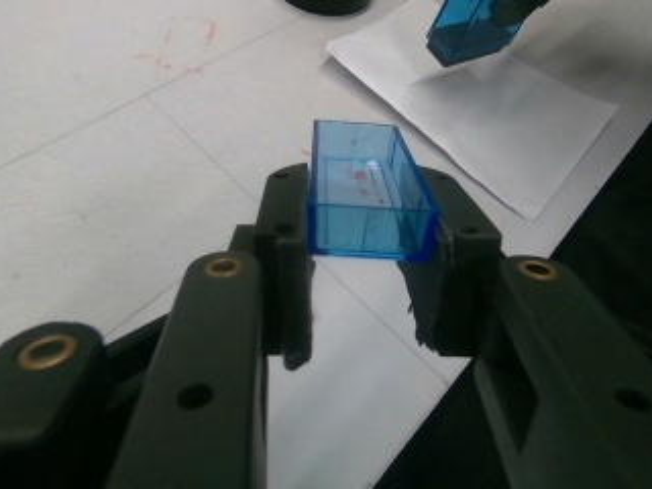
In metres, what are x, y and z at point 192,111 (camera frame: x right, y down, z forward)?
(-0.068, -0.068, 0.224)

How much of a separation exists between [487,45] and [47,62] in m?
0.23

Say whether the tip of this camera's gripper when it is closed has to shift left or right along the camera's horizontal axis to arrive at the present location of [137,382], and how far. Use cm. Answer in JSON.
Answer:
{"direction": "left", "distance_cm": 3.5}

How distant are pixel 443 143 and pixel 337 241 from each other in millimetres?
165

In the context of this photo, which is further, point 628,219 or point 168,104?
point 628,219

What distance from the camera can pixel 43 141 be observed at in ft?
0.66

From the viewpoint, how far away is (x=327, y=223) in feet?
0.31

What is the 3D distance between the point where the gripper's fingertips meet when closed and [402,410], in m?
0.10

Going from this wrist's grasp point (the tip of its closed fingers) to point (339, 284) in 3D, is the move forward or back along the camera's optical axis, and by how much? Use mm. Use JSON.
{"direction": "forward", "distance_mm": 84}

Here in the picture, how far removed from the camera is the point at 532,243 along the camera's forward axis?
221 mm

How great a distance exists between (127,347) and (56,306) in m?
0.12

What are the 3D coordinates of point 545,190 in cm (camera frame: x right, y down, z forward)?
(11.8, -2.9, 23.8)

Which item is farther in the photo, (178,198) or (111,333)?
(178,198)

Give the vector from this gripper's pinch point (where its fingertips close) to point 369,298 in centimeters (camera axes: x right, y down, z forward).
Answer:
(1.4, 2.8, 8.4)

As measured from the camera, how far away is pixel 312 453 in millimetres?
159

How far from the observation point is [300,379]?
0.559ft

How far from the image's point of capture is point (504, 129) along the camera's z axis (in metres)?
0.25

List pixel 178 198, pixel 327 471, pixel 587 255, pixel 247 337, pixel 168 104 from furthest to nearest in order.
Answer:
pixel 587 255, pixel 168 104, pixel 178 198, pixel 327 471, pixel 247 337

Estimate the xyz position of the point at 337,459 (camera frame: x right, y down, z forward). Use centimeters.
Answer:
(0.4, 7.8, 16.0)

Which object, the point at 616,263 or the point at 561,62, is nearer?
the point at 616,263

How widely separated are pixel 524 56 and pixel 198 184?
0.759 ft

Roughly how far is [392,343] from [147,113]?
0.528 ft

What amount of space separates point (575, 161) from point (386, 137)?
17.4 cm

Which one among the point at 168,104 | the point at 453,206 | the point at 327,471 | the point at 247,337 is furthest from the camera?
the point at 168,104

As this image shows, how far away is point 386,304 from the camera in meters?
0.19

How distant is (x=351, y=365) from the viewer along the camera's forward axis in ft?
0.58

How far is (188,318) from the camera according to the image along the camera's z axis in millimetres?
66
